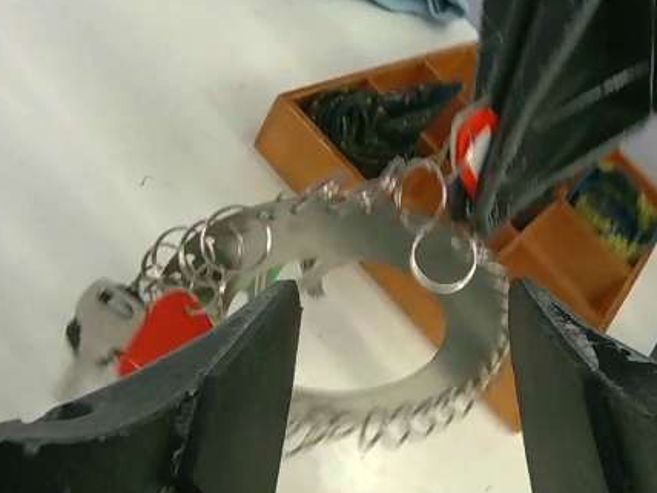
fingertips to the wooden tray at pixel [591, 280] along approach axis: 7.5 inches
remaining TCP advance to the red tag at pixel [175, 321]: 0.6 inches
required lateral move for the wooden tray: Right
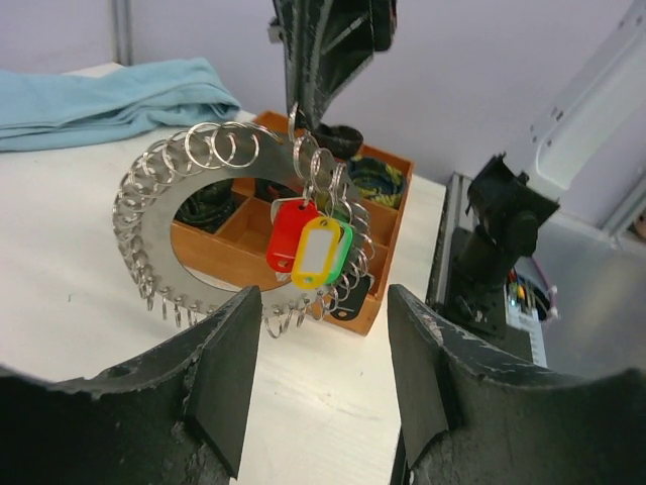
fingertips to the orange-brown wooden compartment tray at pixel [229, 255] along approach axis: 6.0 inches
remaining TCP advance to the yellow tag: 2.1 inches
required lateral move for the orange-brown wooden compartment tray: Left
